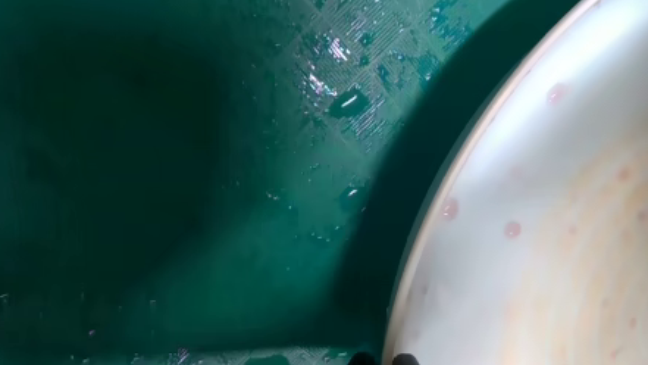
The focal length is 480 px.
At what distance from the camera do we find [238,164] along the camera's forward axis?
9.1cm

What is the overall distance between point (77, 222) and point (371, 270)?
0.055 meters

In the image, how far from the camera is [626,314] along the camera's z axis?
110mm

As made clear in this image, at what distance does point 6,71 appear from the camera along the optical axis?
8.2 centimetres

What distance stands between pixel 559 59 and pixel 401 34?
33mm

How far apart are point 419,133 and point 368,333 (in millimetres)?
45

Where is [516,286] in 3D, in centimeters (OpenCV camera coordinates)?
(4.3, 2.3, 10.2)

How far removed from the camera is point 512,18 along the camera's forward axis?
0.309 feet

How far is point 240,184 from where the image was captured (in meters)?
0.092

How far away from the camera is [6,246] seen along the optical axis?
0.087 meters

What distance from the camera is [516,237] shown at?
99mm

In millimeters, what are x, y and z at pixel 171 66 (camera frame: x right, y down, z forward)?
(-25, -19, 86)

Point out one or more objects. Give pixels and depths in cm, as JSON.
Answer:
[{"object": "tray floor", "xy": [131, 162], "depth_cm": 8.7}]

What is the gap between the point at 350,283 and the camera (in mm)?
100
